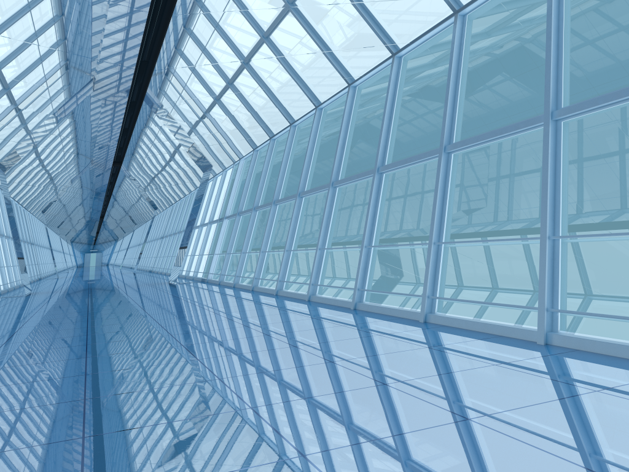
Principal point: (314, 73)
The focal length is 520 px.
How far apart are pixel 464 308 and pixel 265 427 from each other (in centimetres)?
4023

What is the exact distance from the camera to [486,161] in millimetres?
44651

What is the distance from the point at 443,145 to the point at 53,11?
5429mm

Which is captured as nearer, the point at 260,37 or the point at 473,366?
the point at 473,366

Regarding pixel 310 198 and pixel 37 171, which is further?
pixel 310 198

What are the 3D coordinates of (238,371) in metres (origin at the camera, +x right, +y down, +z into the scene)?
(-0.65, 2.56, 4.48)

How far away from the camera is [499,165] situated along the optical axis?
45216 mm

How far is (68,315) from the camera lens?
1000 cm

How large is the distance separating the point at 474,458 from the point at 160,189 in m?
24.1

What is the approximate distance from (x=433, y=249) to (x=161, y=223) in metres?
33.7

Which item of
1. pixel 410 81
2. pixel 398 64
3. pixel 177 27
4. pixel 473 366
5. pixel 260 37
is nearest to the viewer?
pixel 473 366

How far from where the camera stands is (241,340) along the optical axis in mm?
6018

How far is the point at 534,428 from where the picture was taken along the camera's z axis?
2.77 meters

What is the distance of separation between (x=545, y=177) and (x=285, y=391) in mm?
3390

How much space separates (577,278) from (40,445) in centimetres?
5038

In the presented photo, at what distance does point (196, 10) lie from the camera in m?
5.94

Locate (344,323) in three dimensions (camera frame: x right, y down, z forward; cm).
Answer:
(39, 330, 687)

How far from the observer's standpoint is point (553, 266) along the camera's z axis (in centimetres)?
517

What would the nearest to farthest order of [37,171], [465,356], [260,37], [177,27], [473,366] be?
[473,366] → [465,356] → [177,27] → [260,37] → [37,171]

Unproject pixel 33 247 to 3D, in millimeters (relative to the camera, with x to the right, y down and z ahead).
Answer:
(-18404, 11357, 34058)

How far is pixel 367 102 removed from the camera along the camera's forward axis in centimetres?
4069

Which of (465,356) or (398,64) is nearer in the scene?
(465,356)

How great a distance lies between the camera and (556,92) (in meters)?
5.95
